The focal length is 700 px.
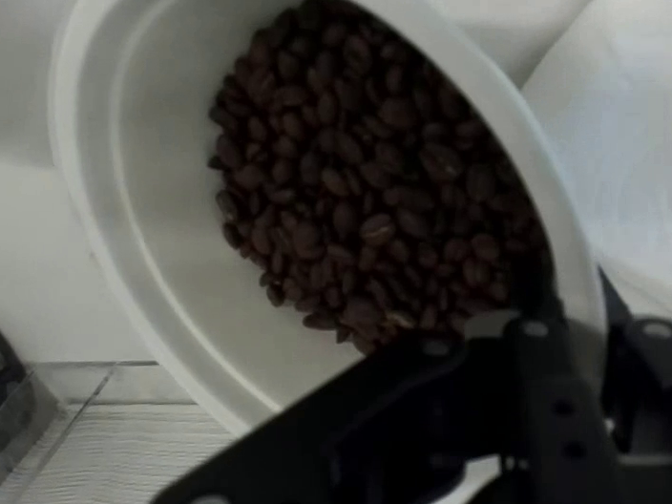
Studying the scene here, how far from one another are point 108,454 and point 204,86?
205mm

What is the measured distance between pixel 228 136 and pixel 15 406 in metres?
0.238

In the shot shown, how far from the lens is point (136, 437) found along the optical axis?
0.335m

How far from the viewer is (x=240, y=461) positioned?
96mm

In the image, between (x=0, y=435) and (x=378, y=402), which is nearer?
(x=378, y=402)

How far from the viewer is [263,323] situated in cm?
21.9

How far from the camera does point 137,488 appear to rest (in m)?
0.312

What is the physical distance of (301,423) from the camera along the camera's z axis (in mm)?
103

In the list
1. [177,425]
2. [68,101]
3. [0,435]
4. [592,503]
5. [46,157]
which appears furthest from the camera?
[0,435]

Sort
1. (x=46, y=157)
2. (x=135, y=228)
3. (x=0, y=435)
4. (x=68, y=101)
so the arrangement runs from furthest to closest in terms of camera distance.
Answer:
(x=0, y=435), (x=46, y=157), (x=135, y=228), (x=68, y=101)

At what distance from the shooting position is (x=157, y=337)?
21.3cm

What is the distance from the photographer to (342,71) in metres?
0.175

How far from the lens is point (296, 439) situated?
0.324ft

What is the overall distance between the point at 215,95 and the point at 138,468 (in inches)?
7.45

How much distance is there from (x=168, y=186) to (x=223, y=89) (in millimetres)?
33

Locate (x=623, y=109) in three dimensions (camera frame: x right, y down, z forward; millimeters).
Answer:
(74, -37, 171)

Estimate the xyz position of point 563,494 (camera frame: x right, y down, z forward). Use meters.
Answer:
(0.025, 0.027, 0.077)

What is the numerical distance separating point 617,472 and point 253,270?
151mm

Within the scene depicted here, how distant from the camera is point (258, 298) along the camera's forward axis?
0.220 meters

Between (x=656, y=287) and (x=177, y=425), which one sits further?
(x=177, y=425)

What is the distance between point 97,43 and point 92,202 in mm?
48

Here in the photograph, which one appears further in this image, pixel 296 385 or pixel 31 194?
pixel 31 194

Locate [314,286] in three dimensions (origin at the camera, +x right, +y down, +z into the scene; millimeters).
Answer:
(-6, 10, 205)
